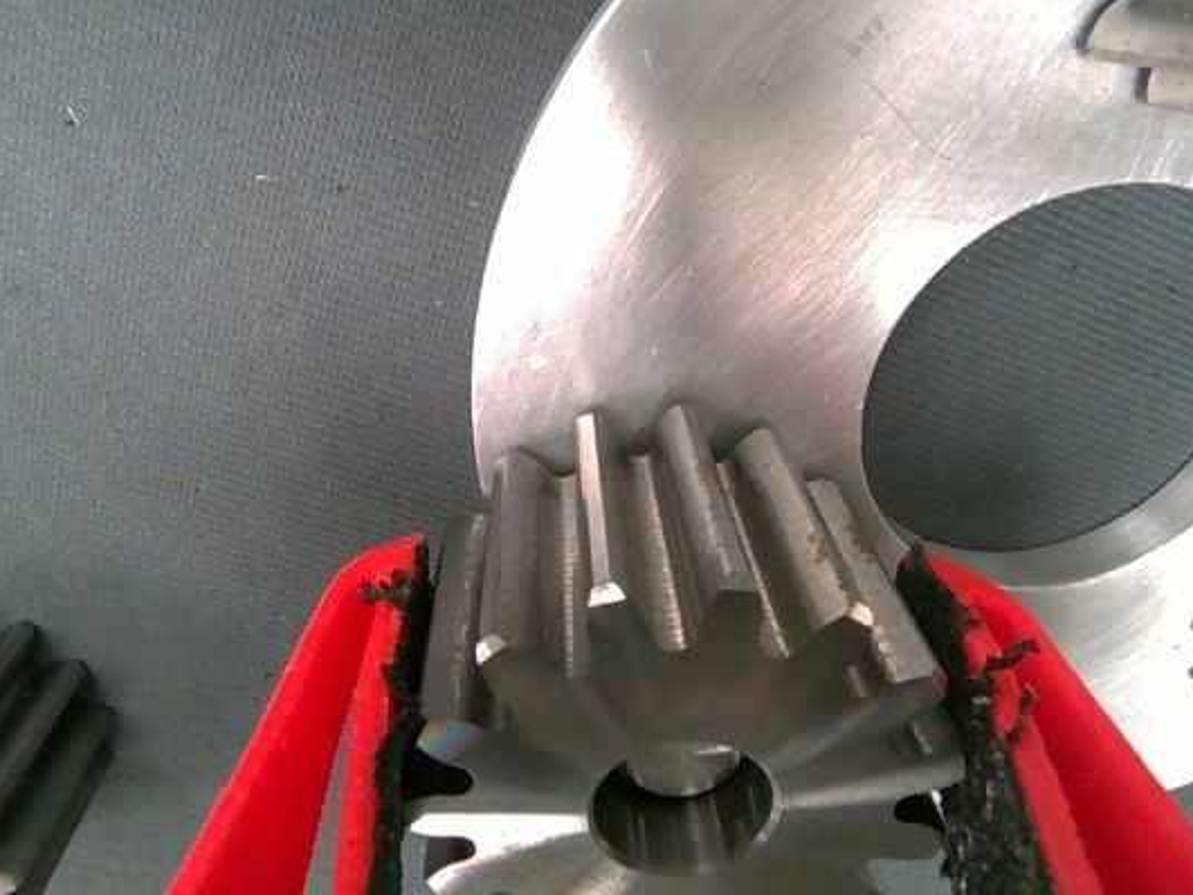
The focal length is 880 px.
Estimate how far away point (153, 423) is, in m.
0.104
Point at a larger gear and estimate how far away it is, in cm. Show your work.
Location: (686, 682)
Edge pixels: (427, 651), (926, 651)
Span in pixels = 926 - 427 = 499 px
True span ≈ 4.3 cm
Distance from the camera = focal length · true span / span in pixels = 880 · 4.3 / 499 = 7.6 cm
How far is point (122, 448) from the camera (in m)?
0.106
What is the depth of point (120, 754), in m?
0.127
